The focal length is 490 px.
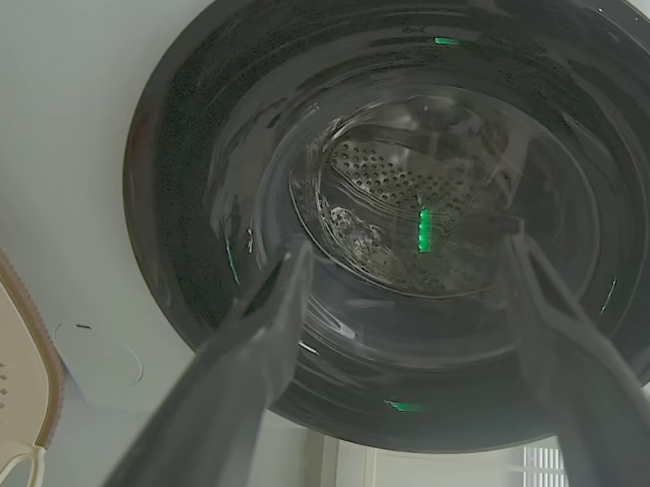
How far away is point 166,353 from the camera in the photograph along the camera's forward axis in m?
0.637

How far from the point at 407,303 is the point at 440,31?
0.310 metres

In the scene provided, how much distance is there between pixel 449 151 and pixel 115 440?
0.704 m

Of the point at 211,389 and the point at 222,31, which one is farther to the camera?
the point at 222,31

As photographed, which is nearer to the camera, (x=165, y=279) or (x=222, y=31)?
(x=222, y=31)

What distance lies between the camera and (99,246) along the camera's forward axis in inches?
21.87

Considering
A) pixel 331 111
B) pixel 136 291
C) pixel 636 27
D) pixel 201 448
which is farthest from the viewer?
pixel 136 291

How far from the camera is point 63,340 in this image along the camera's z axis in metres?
0.670

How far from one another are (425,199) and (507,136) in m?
0.106

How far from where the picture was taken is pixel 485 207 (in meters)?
0.455

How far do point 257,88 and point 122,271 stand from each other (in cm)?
28.9

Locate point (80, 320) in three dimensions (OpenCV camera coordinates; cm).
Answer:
(-28.2, 8.9, 63.9)

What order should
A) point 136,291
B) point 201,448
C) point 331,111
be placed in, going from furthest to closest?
point 136,291 → point 331,111 → point 201,448

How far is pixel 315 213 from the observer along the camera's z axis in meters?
0.505

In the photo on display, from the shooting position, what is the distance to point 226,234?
1.554ft

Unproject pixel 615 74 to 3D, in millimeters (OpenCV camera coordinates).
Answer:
(195, -114, 299)

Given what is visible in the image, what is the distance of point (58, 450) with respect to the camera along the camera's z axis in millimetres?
727

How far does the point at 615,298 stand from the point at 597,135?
0.157 meters

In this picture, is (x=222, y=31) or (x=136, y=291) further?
(x=136, y=291)

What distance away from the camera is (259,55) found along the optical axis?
35.6cm

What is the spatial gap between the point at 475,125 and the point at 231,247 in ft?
0.818

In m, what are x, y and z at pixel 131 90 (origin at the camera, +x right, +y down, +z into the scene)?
(-0.156, -0.126, 0.432)

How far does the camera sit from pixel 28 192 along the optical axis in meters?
0.535
